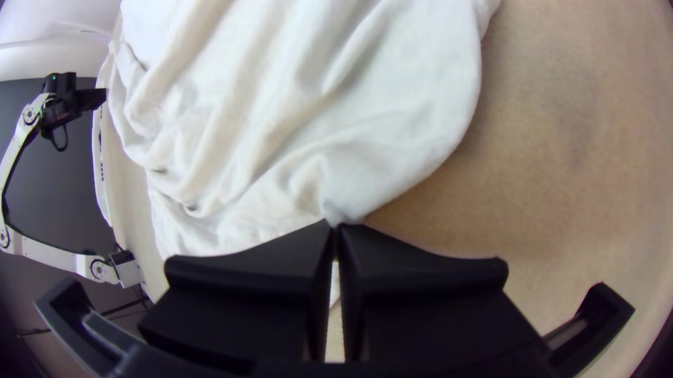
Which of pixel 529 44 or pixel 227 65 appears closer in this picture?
pixel 529 44

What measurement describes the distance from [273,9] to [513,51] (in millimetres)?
111

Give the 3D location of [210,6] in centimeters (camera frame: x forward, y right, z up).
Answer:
(10.9, -8.4, 11.5)

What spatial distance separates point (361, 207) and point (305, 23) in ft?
0.27

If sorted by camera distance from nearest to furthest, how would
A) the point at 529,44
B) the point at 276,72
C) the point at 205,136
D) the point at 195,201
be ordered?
the point at 529,44, the point at 276,72, the point at 205,136, the point at 195,201

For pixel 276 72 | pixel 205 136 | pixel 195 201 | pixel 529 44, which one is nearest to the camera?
pixel 529 44

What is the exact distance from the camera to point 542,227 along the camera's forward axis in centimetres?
7.4

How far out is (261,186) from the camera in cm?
11.7

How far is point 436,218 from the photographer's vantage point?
0.09m

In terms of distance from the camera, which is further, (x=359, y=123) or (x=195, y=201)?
(x=195, y=201)

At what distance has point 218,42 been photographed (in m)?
0.12

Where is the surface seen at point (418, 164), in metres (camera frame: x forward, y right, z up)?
(0.085, 0.030, 0.009)

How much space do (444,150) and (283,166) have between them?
0.07m

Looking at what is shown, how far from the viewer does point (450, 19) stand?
0.07 metres

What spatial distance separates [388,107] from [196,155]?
0.12m

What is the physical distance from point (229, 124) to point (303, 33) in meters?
0.06

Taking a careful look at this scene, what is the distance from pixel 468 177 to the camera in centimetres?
8.5

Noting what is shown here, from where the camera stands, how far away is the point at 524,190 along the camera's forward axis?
7.5 centimetres

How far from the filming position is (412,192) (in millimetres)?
96

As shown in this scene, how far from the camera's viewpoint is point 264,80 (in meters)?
0.11

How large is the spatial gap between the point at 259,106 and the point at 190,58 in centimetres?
8.4

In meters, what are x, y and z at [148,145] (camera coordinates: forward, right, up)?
(0.163, -0.163, 0.032)
